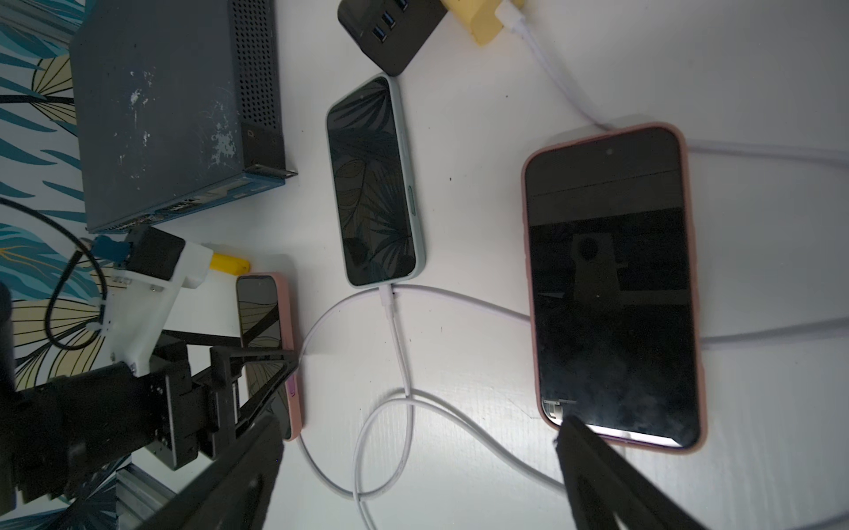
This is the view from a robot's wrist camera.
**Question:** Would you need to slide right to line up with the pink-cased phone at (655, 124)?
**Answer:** Yep

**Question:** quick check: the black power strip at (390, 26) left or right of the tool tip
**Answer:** Left

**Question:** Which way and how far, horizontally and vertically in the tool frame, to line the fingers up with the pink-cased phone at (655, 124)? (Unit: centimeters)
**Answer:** 11.3 cm right, 7.9 cm up

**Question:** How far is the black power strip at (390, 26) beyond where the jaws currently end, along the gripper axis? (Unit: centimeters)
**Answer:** Around 18.0 cm

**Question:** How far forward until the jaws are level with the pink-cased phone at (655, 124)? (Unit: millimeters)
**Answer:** Around 94 mm

